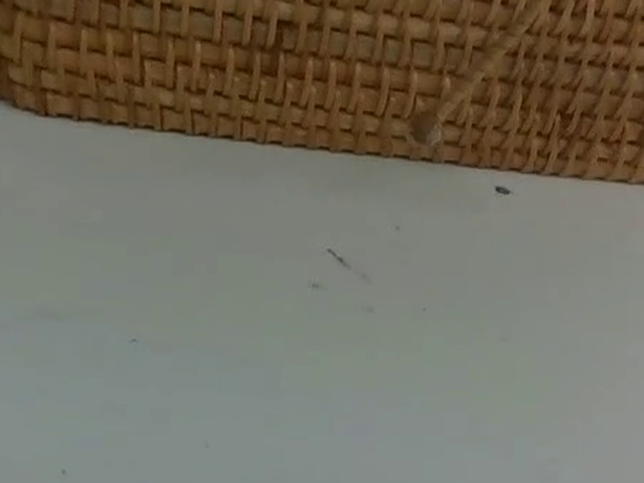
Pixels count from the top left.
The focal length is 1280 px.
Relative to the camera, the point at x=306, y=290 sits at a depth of 30.8 cm.
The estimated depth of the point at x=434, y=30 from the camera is 31.9 cm.
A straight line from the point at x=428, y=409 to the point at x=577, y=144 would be 10.1 cm long.
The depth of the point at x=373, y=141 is 34.5 cm.
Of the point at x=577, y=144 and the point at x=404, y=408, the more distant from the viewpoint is the point at x=577, y=144.
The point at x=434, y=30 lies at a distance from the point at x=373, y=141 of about 3.8 cm.
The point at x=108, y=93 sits 32.5 cm from the camera.
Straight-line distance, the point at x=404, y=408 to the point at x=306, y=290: 4.1 cm.
